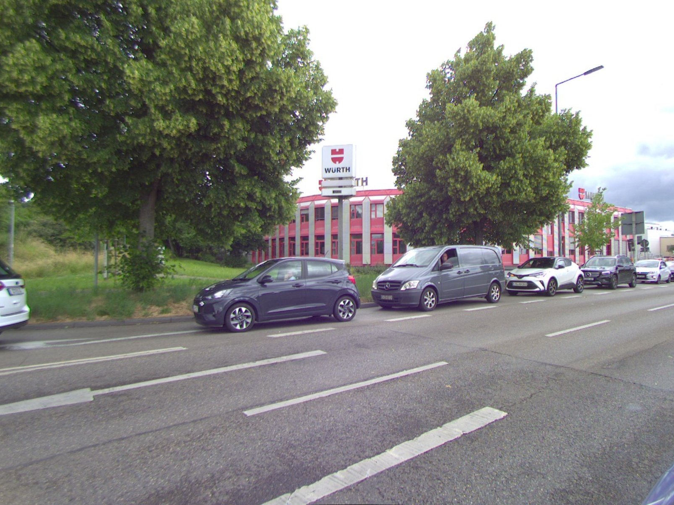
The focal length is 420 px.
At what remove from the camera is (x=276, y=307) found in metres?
8.78

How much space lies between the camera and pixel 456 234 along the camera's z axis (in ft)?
63.1

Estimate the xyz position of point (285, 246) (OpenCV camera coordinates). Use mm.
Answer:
(-5661, -629, 46769)

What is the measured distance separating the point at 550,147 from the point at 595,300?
620 cm

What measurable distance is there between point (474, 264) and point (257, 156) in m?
7.02

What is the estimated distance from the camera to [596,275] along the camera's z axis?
761 inches

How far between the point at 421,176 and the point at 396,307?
30.7 feet

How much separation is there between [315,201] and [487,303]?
3249 centimetres

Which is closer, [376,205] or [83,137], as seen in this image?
[83,137]

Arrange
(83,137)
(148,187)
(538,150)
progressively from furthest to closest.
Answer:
(538,150)
(148,187)
(83,137)

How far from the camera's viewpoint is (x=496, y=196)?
1681 centimetres

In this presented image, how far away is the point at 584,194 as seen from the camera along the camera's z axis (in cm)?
4742

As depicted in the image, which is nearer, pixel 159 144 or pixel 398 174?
pixel 159 144

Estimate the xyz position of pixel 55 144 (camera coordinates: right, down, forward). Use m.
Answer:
(-6.02, -2.24, 9.25)

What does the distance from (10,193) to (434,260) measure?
36.9ft

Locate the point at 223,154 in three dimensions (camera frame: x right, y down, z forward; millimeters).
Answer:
(-3074, -2578, 11528)

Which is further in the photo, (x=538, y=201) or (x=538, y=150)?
(x=538, y=201)

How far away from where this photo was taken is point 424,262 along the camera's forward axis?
11.9m

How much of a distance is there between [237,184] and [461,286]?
6.97 meters

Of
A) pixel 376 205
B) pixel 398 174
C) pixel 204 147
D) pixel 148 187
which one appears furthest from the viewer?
pixel 376 205

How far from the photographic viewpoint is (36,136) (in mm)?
8790

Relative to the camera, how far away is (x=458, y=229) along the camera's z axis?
19256 mm

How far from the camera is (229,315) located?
8.27 meters
